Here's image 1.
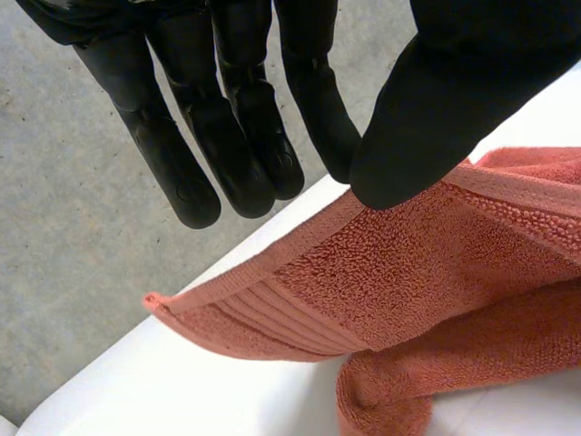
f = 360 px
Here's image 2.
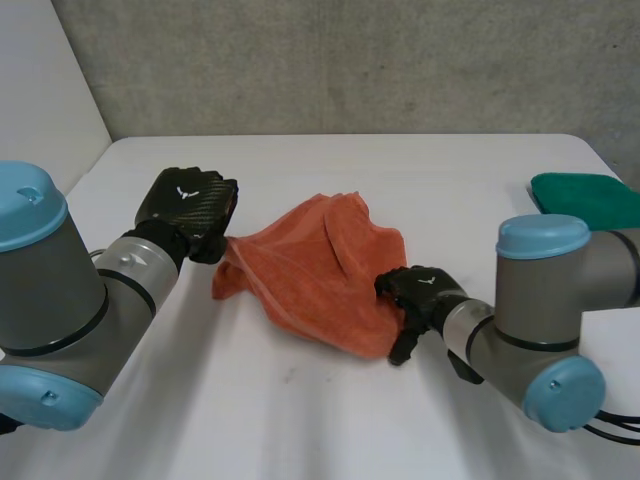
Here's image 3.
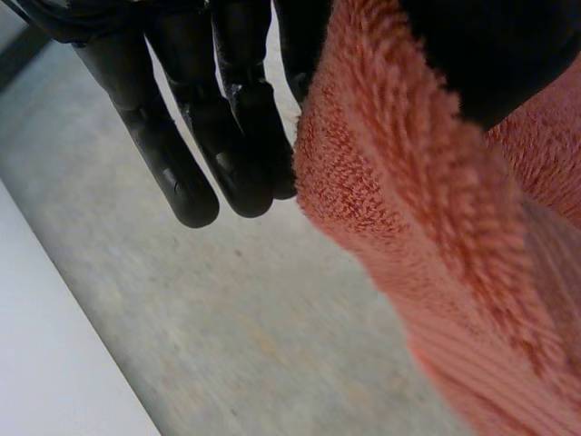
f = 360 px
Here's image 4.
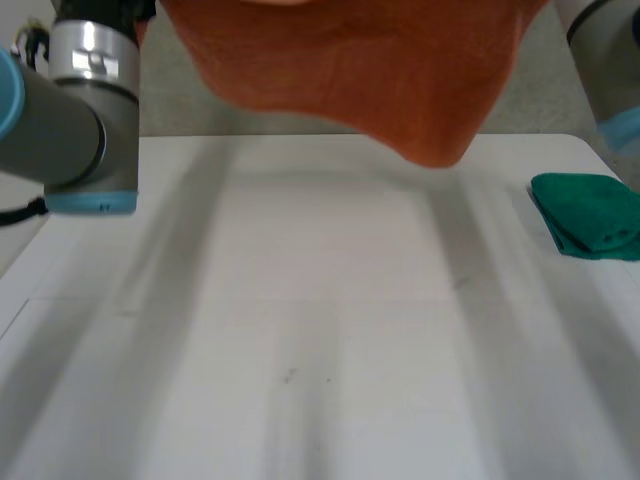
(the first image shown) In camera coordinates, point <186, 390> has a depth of 38.2cm.
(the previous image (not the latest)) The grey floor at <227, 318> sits 61.1cm from the camera.
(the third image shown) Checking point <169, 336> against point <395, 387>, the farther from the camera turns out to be point <169, 336>.
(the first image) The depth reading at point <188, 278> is 67.4cm.
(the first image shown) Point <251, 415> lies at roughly 29.9cm from the camera.
